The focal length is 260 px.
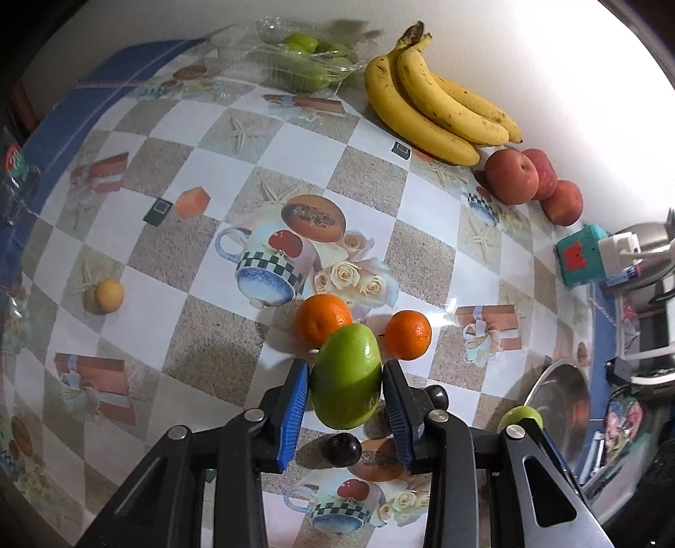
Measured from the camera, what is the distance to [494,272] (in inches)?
9.54

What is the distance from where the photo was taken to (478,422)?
0.632 feet

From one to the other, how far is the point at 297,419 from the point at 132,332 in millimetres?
155

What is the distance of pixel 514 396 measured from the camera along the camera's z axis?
8.27 inches

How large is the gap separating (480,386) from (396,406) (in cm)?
18.1

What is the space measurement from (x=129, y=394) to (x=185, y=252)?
119 millimetres

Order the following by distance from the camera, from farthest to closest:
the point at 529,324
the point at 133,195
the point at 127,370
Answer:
the point at 529,324
the point at 133,195
the point at 127,370

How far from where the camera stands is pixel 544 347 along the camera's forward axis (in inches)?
9.34

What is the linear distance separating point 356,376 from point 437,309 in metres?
0.142

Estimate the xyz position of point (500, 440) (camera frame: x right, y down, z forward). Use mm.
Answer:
(49, 49, 55)

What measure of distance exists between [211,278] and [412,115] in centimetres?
25.4

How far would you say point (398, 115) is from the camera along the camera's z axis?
24.1 cm

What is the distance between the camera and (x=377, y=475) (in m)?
0.159

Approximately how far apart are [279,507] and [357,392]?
14.2 cm

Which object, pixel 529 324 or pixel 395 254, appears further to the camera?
pixel 529 324

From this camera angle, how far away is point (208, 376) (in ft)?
0.511

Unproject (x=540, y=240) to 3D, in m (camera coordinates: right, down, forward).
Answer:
(0.288, -0.056, 0.289)

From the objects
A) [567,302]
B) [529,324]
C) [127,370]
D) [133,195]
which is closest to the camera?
[127,370]

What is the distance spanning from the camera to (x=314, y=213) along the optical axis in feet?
0.688

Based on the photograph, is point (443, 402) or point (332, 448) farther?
point (443, 402)

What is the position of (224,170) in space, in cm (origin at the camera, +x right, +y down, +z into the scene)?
(-9.9, -9.3, 20.1)

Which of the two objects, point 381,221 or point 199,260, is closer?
point 199,260

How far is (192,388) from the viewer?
0.150m
